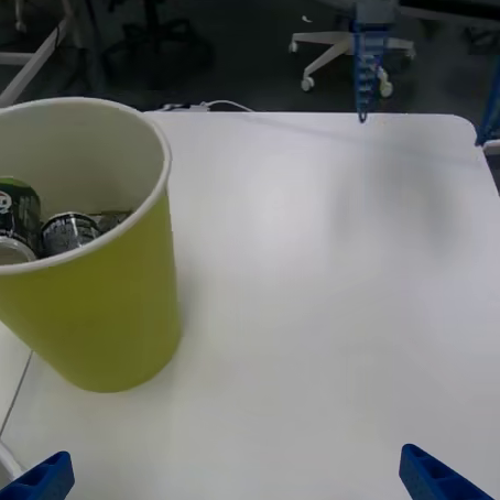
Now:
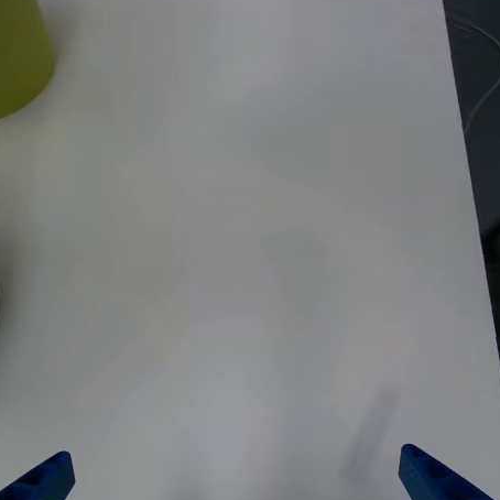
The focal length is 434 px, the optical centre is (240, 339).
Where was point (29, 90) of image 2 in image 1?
[158, 366]
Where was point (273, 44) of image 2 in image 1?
[383, 327]
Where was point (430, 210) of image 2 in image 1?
out of view
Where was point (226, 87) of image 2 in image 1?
[344, 370]
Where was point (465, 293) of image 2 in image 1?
out of view
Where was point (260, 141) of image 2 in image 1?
[384, 433]
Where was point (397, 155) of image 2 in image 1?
out of view
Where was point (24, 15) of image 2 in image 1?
[170, 316]
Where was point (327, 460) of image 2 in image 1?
out of view
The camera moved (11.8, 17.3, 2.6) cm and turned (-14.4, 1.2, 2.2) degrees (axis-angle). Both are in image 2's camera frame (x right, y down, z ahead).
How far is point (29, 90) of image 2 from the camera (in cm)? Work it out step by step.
Match in image 1: (158, 366)
Lens distortion: small
Corrected for the turn = (158, 366) rotated by (14.4, -1.2, -2.2) degrees = (146, 259)
Parallax in y = 259 − 90 = 169 px
Pixels from centre = 259 − 339 = -80 px
Depth = (focal length × move down − pixels from centre × move ahead) ÷ parallax = (434 × 17.3 − (-80) × 2.6) ÷ 169 = (7508.2 − (-208)) ÷ 169 = 7716.2 ÷ 169 = 45.7 cm
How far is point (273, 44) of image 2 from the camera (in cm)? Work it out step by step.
Match in image 1: (383, 327)
Lens distortion: small
Corrected for the turn = (383, 327) rotated by (14.4, -1.2, -2.2) degrees = (376, 210)
Parallax in y = 210 − 44 = 166 px
Pixels from centre = 210 − 339 = -129 px
Depth = (focal length × move down − pixels from centre × move ahead) ÷ parallax = (434 × 17.3 − (-129) × 2.6) ÷ 166 = (7508.2 − (-335.4)) ÷ 166 = 7843.6 ÷ 166 = 47.3 cm
